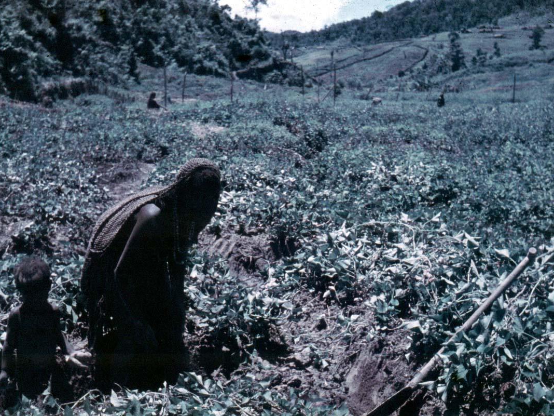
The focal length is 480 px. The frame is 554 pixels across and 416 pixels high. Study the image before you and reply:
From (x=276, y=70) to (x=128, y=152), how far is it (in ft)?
98.9

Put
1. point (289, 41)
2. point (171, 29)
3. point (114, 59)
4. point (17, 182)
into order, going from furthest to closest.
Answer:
point (289, 41) > point (171, 29) > point (114, 59) > point (17, 182)

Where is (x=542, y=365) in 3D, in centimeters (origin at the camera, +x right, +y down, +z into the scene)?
(131, 78, 241)

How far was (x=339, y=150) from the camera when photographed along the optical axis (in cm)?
984

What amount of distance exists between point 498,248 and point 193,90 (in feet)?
89.6

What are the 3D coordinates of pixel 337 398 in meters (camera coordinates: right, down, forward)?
(0.38, 1.19, 3.02)

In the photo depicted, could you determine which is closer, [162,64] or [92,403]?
[92,403]

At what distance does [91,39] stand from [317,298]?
2066 centimetres

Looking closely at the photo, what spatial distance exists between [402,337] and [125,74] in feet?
88.5

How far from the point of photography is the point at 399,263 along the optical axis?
3827 millimetres

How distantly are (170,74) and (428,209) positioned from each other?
31.3 meters

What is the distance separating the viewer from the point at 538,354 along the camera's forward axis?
2386 mm

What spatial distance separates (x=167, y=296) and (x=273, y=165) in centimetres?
515

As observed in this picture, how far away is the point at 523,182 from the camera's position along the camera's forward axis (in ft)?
23.6

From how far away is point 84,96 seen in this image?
18.9 metres

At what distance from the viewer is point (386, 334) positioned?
3.28m

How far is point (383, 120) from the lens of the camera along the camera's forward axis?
51.3ft

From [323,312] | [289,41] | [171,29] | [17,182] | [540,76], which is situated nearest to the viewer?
[323,312]

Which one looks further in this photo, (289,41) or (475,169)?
(289,41)

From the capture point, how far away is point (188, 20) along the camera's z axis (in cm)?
3191

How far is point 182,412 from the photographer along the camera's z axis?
2389mm

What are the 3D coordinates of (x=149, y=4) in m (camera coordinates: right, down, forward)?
(-7.23, -11.47, 27.20)

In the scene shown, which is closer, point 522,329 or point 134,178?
point 522,329
